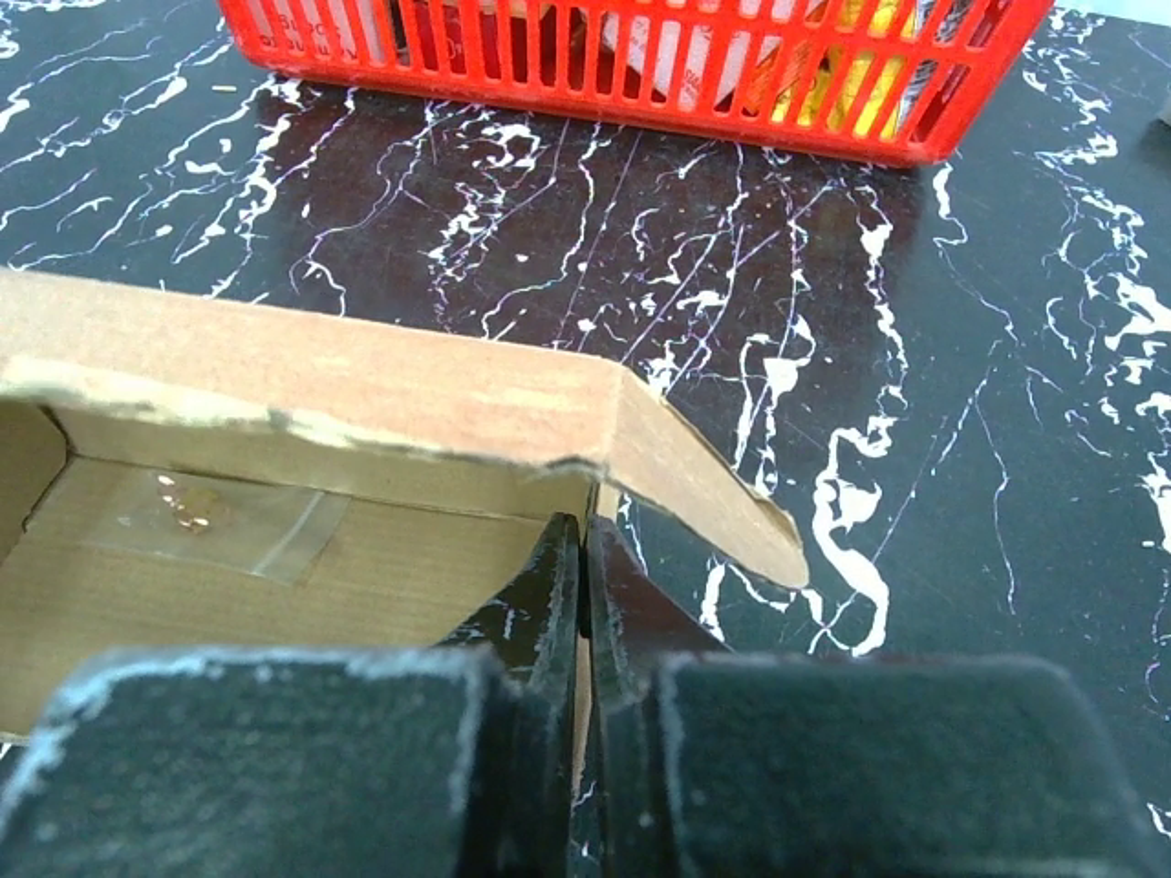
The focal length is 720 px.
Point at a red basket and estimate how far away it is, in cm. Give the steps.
Pixel: (871, 81)
Endpoints: (328, 82), (998, 82)
Apparent size = 998 - 328 = 670 px
Physical size ≈ 33.6 cm
Distance = focal length · physical size / apparent size = 720 · 33.6 / 670 = 36.1 cm
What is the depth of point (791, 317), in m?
0.303
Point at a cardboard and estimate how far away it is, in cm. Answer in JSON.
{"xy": [458, 439], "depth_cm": 8.8}
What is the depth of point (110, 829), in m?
0.030
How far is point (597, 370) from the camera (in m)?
0.104
